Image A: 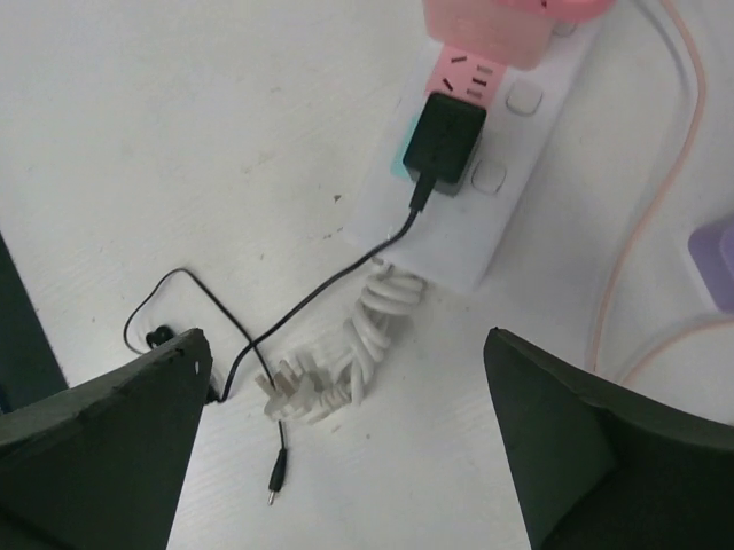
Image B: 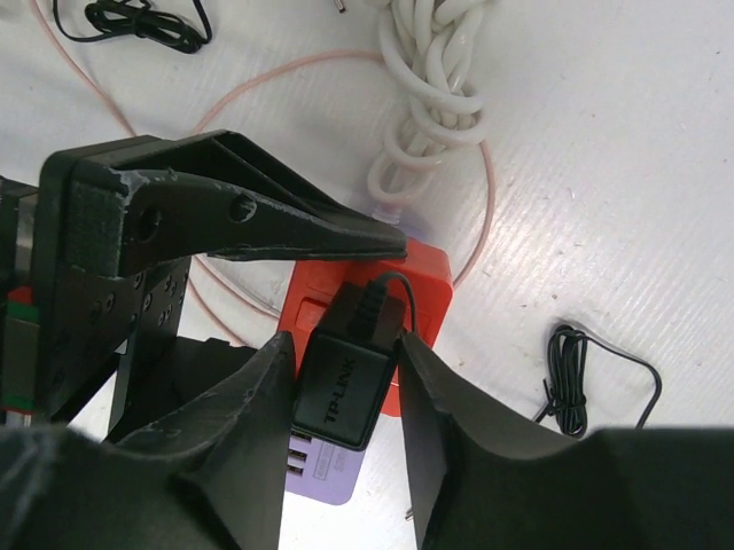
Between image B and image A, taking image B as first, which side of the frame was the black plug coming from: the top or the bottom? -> the bottom
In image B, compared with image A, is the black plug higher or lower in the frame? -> lower
